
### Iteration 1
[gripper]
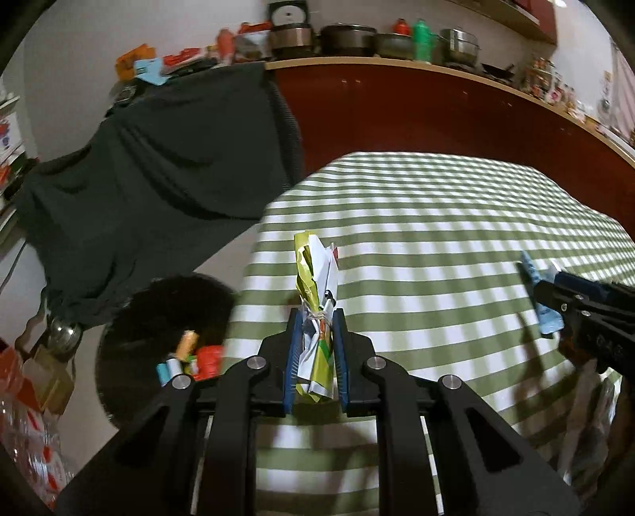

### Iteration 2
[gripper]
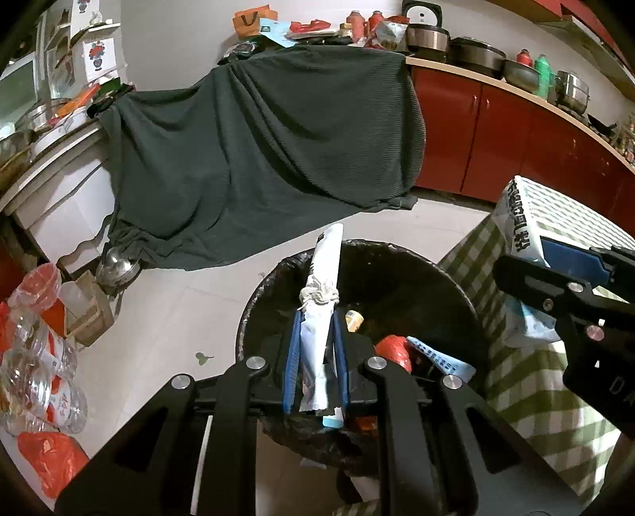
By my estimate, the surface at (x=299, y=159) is 47.3 inches from the camera.
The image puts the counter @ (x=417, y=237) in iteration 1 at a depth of 8.5 inches.
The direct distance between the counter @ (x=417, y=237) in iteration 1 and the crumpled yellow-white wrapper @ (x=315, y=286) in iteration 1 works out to 5.4 inches.
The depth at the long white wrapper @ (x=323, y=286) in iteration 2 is 5.3 inches.
